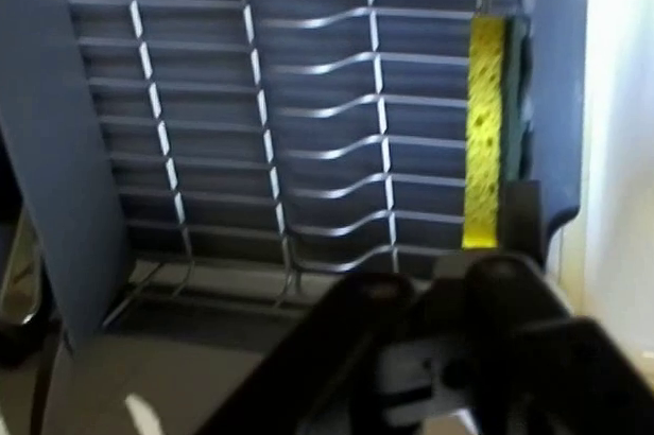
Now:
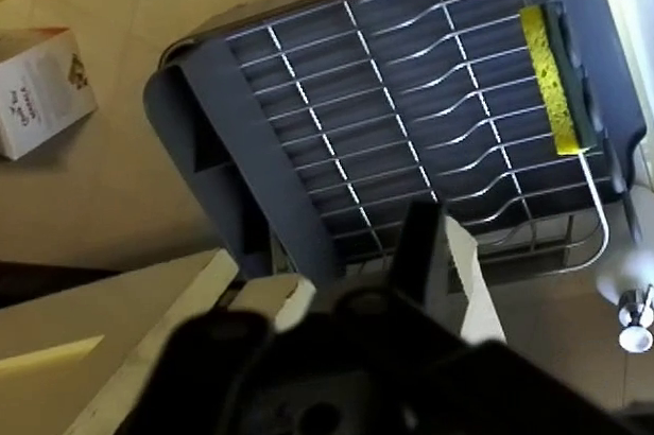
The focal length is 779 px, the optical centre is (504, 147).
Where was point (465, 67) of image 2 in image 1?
[372, 60]
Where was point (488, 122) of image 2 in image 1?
[381, 142]
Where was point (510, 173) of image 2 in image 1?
[388, 214]
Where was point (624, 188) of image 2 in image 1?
hidden
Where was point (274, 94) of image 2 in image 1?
[96, 9]
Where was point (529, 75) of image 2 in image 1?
[454, 99]
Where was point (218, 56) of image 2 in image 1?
out of view
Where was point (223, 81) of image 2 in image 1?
out of view
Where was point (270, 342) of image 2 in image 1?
on the gripper
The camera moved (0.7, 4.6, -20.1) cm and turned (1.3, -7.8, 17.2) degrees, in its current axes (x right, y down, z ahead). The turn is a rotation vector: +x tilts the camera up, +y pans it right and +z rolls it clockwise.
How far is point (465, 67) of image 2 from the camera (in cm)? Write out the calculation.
In image 1: (372, 60)
Lens distortion: small
Corrected for the turn = (372, 60) rotated by (-1.3, 7.8, -17.2) degrees = (461, 105)
Parallax in y = 105 − 67 = 38 px
Pixels from centre = 105 − 147 = -42 px
Depth = (focal length × move down − pixels from centre × move ahead) ÷ parallax = (779 × 4.6 − (-42) × (-20.1)) ÷ 38 = (3583.4 − 844.2) ÷ 38 = 2739.2 ÷ 38 = 72.1 cm
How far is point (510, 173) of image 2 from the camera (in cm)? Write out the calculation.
In image 1: (388, 214)
Lens distortion: small
Corrected for the turn = (388, 214) rotated by (-1.3, 7.8, -17.2) degrees = (521, 246)
Parallax in y = 246 − 173 = 73 px
Pixels from centre = 246 − 147 = 99 px
Depth = (focal length × move down − pixels from centre × move ahead) ÷ parallax = (779 × 4.6 − 99 × (-20.1)) ÷ 73 = (3583.4 − (-1989.9)) ÷ 73 = 5573.3 ÷ 73 = 76.3 cm
